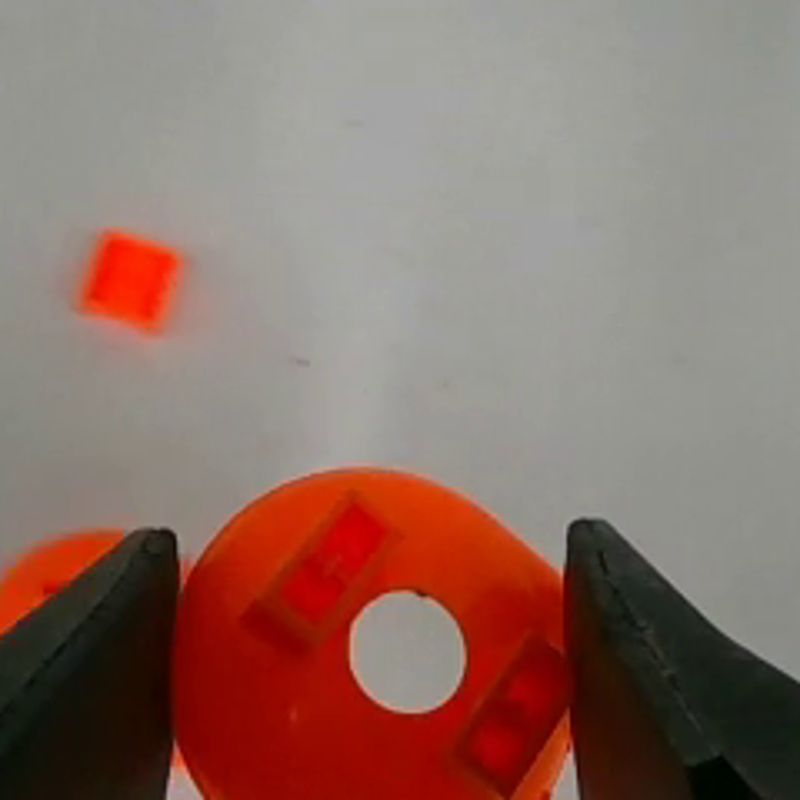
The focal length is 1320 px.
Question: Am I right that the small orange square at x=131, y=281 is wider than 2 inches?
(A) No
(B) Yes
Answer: A

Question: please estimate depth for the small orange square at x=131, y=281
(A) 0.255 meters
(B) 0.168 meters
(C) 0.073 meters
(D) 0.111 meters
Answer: A

